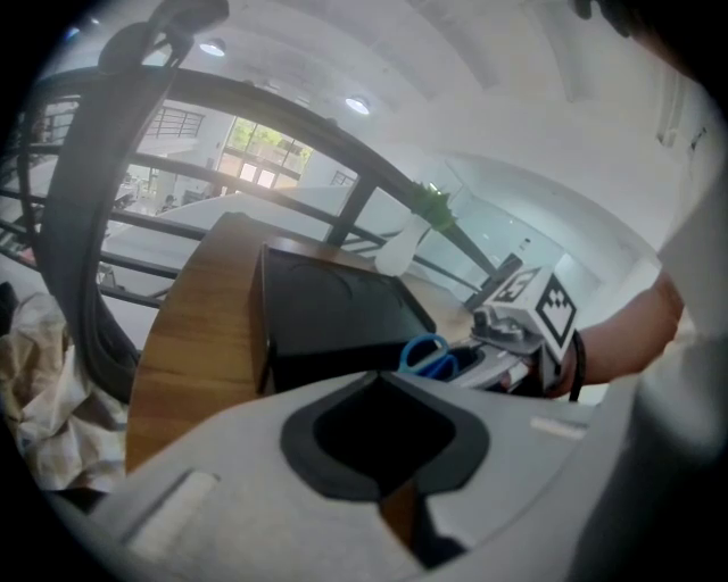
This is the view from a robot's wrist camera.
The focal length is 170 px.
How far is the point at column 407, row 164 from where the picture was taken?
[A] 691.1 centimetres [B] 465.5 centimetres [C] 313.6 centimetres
[C] 313.6 centimetres
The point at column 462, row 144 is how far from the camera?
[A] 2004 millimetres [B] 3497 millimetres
[A] 2004 millimetres
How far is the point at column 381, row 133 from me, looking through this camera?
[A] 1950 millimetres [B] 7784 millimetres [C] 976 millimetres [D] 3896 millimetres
[D] 3896 millimetres
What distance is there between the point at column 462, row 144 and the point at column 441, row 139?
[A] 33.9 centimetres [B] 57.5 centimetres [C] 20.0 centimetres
[B] 57.5 centimetres
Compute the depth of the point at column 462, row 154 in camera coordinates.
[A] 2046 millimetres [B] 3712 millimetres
[A] 2046 millimetres
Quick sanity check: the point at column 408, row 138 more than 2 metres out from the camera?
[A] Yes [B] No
[A] Yes
